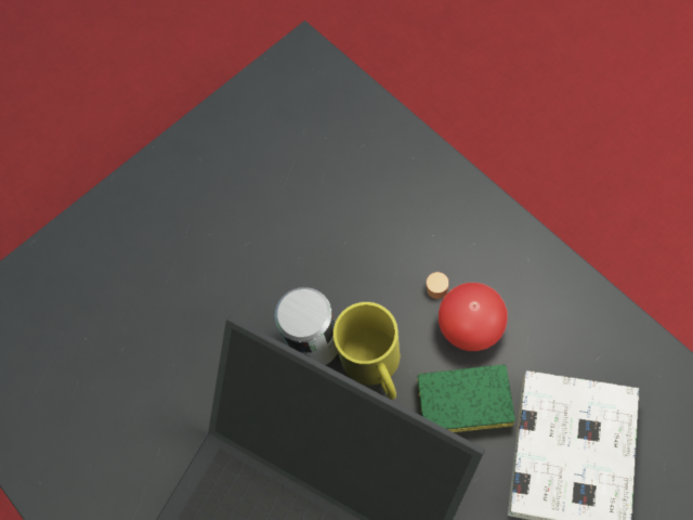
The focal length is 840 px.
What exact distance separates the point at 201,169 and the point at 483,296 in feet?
1.474

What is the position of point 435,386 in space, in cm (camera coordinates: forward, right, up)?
(101.8, 10.8, -15.3)

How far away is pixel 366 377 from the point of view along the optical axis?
1.020m

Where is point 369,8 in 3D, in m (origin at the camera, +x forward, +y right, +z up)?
(2.027, 0.056, 0.608)

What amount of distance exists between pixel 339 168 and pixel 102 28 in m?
1.162

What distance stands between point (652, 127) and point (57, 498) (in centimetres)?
142.8

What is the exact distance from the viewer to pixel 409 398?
3.421 ft

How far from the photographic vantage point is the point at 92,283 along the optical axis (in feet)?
3.742

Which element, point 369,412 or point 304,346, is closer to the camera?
point 369,412

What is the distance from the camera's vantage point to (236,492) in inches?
39.51

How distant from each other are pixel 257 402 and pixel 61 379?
0.972ft

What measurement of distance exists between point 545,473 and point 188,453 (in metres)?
0.429

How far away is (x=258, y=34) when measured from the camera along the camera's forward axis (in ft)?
6.646

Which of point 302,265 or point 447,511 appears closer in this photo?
point 447,511

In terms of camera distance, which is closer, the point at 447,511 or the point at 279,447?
the point at 447,511

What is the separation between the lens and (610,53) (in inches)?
75.59

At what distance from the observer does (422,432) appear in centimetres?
86.7

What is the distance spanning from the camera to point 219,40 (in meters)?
2.028

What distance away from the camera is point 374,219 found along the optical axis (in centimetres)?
114.2

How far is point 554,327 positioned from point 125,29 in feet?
4.736

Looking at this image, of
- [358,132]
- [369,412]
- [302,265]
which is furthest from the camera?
[358,132]

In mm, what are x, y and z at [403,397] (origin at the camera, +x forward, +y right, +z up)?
(1044, 71, -170)

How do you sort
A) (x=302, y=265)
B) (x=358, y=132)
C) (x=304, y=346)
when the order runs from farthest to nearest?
(x=358, y=132) → (x=302, y=265) → (x=304, y=346)
